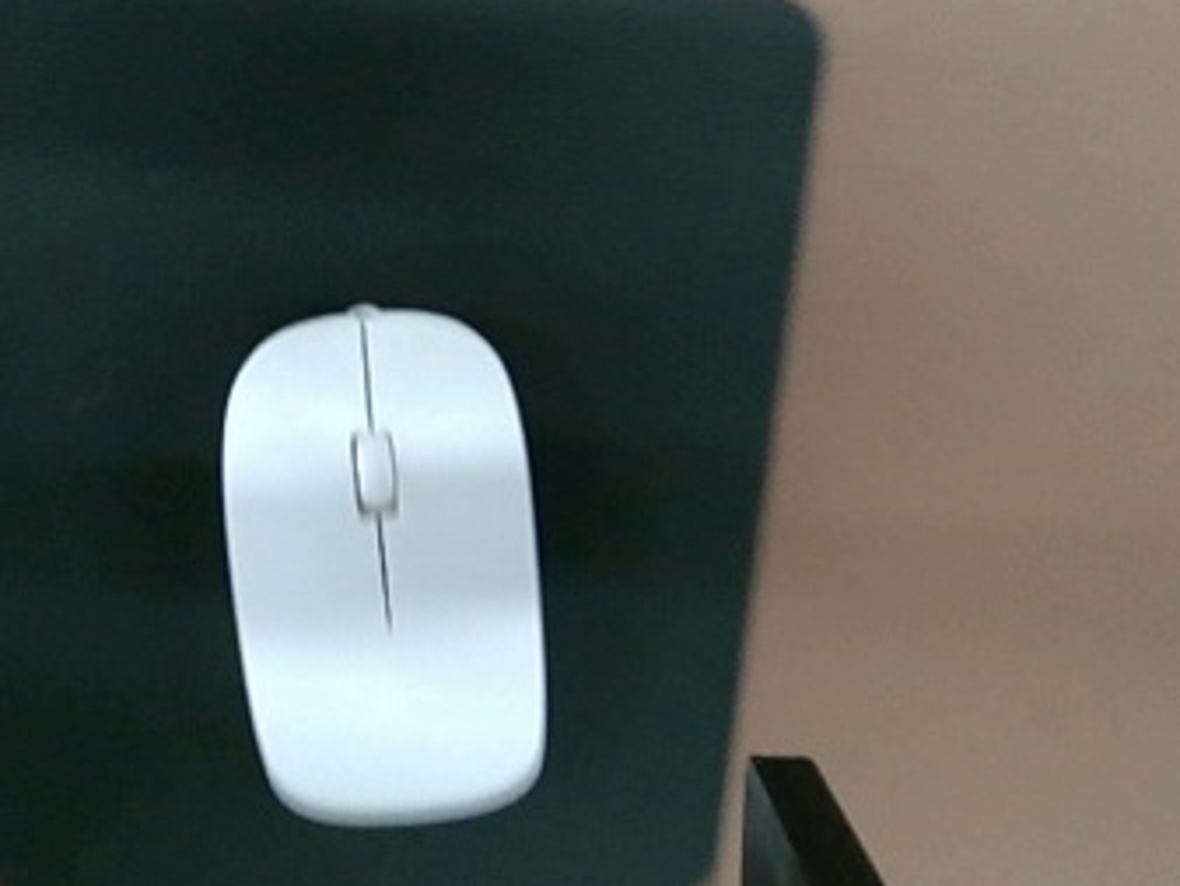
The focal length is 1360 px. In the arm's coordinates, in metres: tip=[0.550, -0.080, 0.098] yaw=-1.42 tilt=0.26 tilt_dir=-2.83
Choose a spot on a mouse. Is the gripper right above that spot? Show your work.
Mouse: pixel (379, 562)
Going straight down, the gripper lands at: (352, 462)
Gap right in the image ≈ 0.004 m
Gap up in the image ≈ -0.018 m
Image right, in the arm's axes = (cos(yaw), sin(yaw)) = (cos(-1.42), sin(-1.42)) = (0.150, -0.989)
Image up, in the arm's axes = (-sin(yaw), cos(yaw)) = (0.989, 0.150)
Move = gap right · image right + gap up · image up = 0.004 · (0.150, -0.989) + (-0.018) · (0.989, 0.150) = (-0.017, -0.007) m
Goal = tip + move = (0.550, -0.080) + (-0.017, -0.007) = (0.533, -0.087) m
Length of the move = √((-0.017)² + (-0.007)²) = 0.018 m
Lined up (within 0.02 m)? 0.018 < 0.02, so yes
